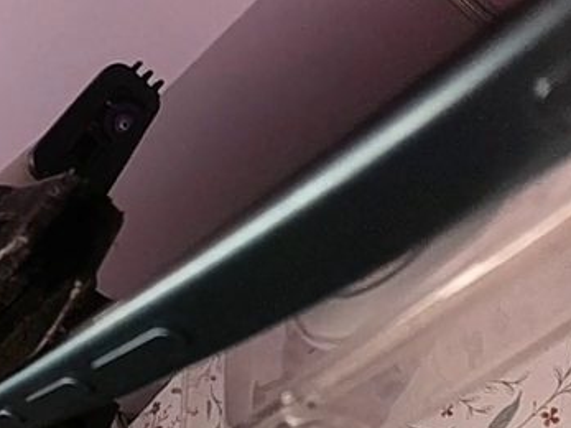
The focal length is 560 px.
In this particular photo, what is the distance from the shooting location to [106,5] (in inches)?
23.76

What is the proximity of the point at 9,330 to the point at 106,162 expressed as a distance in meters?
0.10

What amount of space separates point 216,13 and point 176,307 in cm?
68.4

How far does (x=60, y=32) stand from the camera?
58.5cm

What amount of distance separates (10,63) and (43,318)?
591 millimetres

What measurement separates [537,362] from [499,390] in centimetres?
3.5

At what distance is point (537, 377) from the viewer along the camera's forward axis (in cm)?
38.0

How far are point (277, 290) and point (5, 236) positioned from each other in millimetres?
58

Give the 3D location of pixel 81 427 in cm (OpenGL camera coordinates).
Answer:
(-5.4, -6.0, -14.0)

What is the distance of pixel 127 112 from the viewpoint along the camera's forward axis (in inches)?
6.99

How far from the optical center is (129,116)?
178 millimetres

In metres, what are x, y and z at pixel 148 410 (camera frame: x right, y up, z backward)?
(-0.165, -0.249, -0.662)

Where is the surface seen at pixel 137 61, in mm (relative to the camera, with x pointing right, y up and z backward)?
(-175, 183, -638)

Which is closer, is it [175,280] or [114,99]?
[175,280]

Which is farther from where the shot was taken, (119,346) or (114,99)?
(114,99)

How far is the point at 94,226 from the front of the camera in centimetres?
8.1

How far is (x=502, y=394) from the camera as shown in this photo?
39.2 cm

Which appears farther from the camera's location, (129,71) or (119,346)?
(129,71)

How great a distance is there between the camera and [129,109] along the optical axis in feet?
0.58

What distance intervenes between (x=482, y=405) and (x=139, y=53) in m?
0.53

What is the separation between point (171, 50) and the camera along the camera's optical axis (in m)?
0.66
